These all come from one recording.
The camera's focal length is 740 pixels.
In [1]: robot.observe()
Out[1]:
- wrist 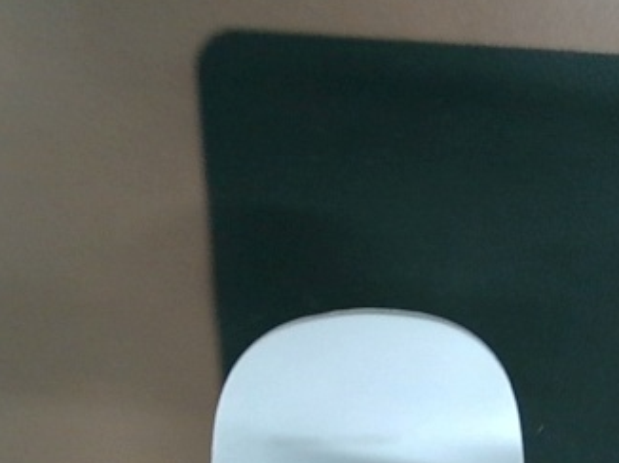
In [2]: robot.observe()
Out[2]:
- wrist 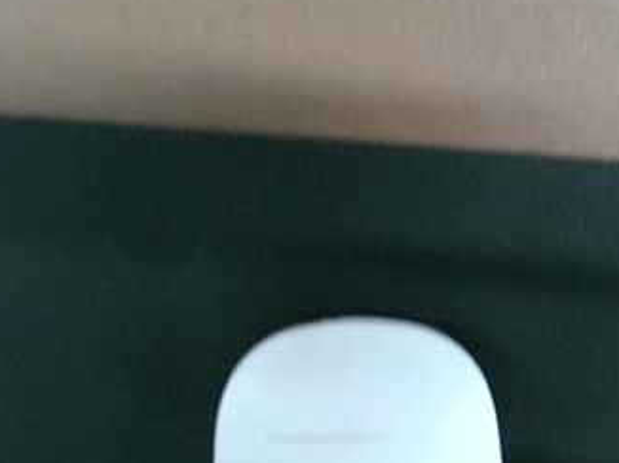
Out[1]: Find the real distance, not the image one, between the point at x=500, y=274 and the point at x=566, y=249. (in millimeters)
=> 21
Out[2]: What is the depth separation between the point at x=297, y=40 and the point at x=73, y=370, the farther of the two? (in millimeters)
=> 24
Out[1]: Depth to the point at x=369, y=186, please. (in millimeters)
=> 209
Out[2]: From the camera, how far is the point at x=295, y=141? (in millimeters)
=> 148
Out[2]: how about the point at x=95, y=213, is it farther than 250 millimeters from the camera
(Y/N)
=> N
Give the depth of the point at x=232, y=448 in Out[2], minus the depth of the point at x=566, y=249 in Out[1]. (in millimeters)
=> -56
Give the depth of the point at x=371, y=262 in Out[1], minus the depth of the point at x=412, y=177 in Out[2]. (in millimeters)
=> 73
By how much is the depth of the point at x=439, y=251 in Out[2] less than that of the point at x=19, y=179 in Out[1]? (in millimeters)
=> 81
